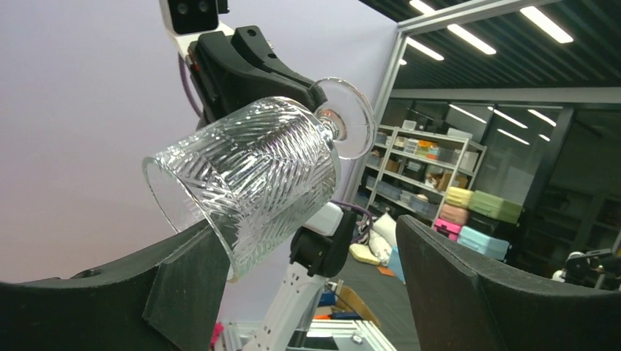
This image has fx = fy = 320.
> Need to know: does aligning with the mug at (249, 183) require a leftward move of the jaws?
yes
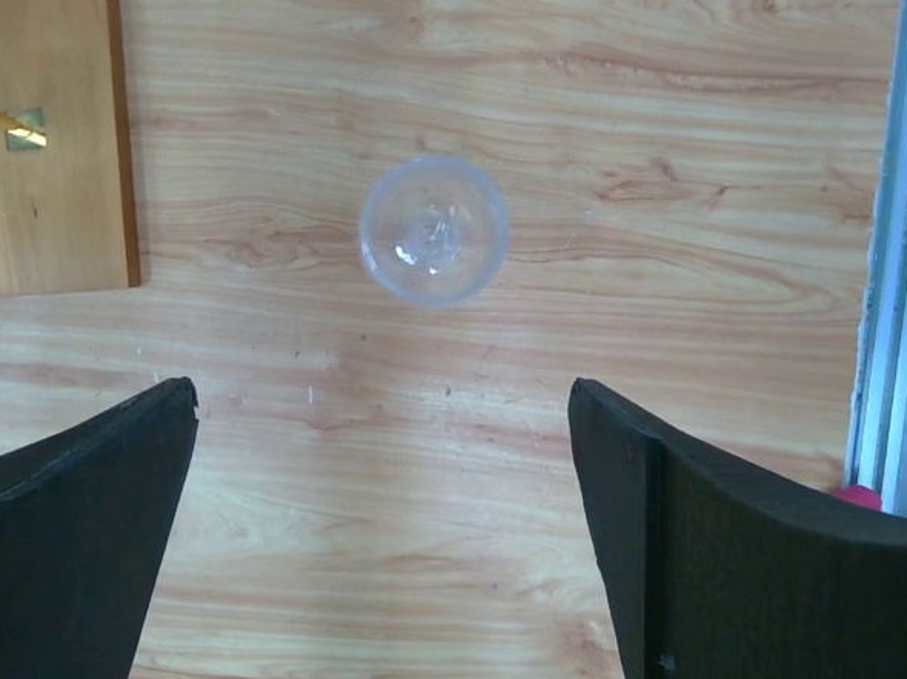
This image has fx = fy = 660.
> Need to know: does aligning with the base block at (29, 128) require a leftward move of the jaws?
yes
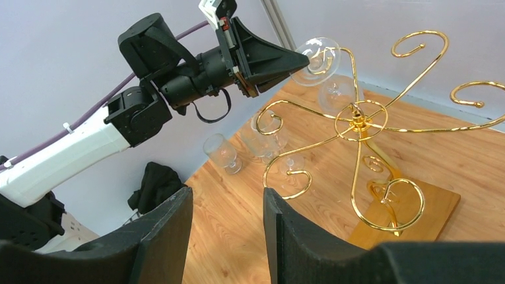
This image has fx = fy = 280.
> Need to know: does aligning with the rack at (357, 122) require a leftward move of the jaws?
no
